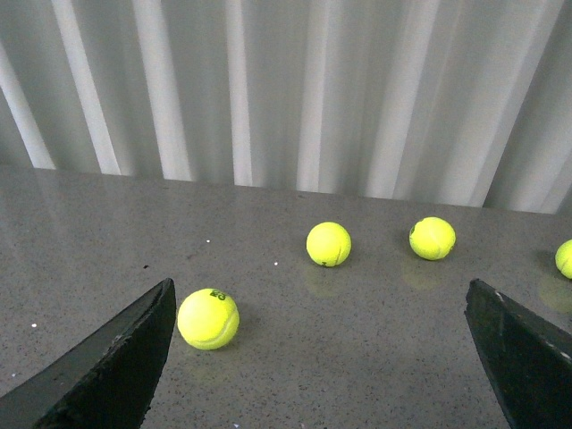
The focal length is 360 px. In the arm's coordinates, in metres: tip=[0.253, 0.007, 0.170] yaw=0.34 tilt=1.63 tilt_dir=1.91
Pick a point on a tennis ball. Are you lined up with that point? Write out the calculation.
Tennis ball: pixel (207, 318)
Where the gripper would land if lowered straight down: below the image
Error right in the image ≈ -0.086 m
Error up in the image ≈ 0.213 m
Image right, in the arm's axes = (cos(yaw), sin(yaw)) = (cos(0.34), sin(0.34)) = (0.943, 0.333)
Image up, in the arm's axes = (-sin(yaw), cos(yaw)) = (-0.333, 0.943)
Move = error right × image right + error up × image up = -0.086 × (0.943, 0.333) + 0.213 × (-0.333, 0.943) = (-0.152, 0.172) m
Goal = tip + move = (0.253, 0.007) + (-0.152, 0.172) = (0.101, 0.179) m
Distance to move = √((-0.152)² + 0.172²) = 0.230 m
Lined up (within 0.02 m)? 0.230 ≥ 0.02, so no
